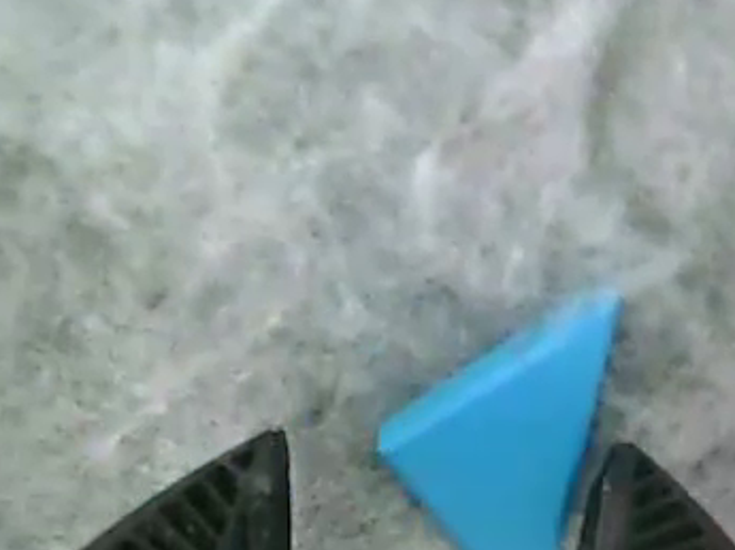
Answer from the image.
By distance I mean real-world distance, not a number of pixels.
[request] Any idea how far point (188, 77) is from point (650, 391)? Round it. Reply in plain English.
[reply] The estimated distance from point (650, 391) to point (188, 77) is 7 centimetres.
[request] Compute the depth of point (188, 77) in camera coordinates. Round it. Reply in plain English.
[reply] Point (188, 77) lies at roughly 11 centimetres from the camera.
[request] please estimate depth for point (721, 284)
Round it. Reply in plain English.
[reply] The distance between the camera and point (721, 284) comes out to 12 centimetres.
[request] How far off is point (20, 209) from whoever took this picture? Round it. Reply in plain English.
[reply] Seen from the camera, point (20, 209) lies at a depth of 12 centimetres.
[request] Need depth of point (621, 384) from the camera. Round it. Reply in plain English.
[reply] Point (621, 384) is at a depth of 12 centimetres.
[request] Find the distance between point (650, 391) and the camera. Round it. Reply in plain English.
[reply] The distance from the camera to point (650, 391) is 13 centimetres.
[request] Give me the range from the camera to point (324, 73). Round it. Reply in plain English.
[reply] The depth of point (324, 73) is 11 centimetres.
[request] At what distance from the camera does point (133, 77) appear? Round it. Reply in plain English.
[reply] Along the camera's viewing axis, point (133, 77) is 11 centimetres out.
